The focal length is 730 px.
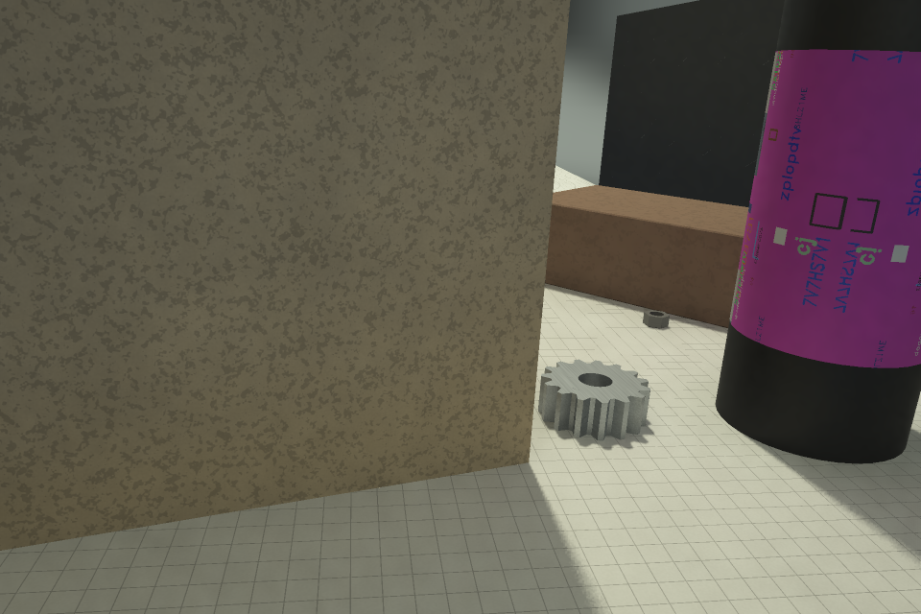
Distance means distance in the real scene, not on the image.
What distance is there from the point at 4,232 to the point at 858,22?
0.873 ft

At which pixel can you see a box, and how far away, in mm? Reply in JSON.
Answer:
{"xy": [648, 250], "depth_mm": 454}

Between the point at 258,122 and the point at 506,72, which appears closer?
the point at 258,122

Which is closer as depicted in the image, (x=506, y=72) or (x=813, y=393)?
(x=506, y=72)

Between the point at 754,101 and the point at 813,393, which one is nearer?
the point at 813,393

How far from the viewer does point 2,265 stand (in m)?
0.187

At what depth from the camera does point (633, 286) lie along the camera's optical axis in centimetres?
46.5

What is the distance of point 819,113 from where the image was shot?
258 mm

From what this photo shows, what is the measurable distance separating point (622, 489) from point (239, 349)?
0.454ft

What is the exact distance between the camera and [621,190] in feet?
1.853

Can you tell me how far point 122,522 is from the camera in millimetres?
220

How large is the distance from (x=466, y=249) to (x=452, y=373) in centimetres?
4.3

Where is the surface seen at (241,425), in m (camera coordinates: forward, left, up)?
(0.225, 0.067, -0.036)

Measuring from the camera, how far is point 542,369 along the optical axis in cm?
35.8

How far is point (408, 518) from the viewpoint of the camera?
23.4cm

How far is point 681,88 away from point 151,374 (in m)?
1.159

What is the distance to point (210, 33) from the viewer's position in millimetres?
189

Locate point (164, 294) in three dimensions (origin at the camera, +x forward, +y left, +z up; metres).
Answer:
(0.204, 0.083, 0.004)
